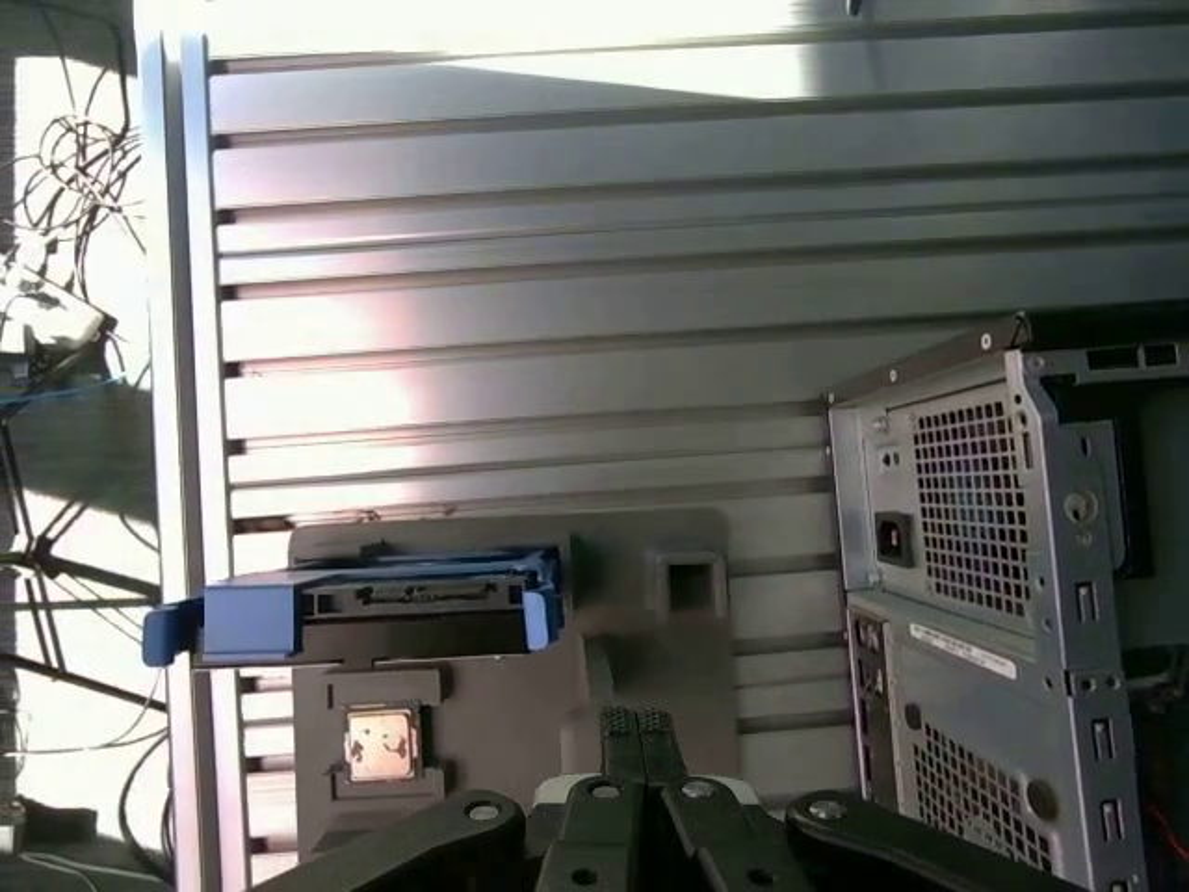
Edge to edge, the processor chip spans 3.3 cm.
